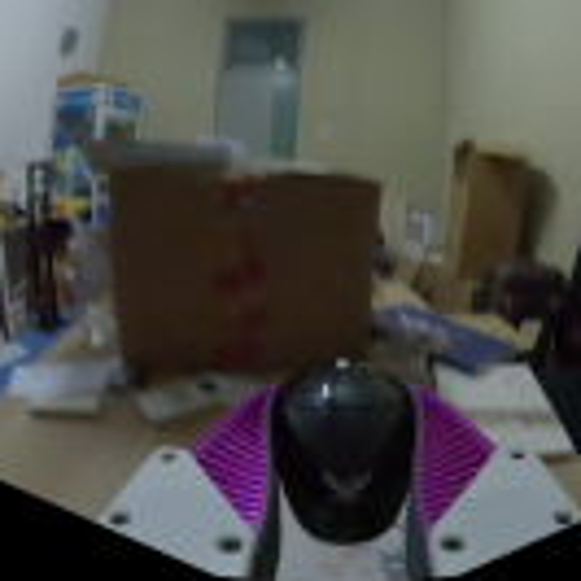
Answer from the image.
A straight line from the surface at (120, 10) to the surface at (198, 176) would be 458 centimetres long.
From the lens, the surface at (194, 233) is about 54 centimetres away.
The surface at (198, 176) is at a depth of 52 centimetres.
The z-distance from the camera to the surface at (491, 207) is 194 centimetres.
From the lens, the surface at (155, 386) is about 55 centimetres away.
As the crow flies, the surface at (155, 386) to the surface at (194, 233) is 24 centimetres.
